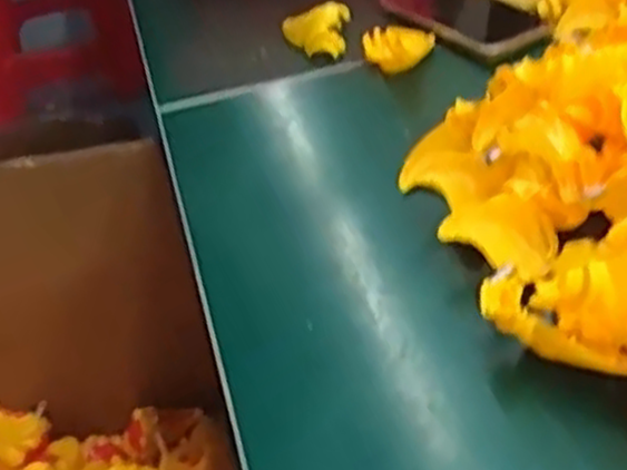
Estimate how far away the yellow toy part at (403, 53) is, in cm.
67.7
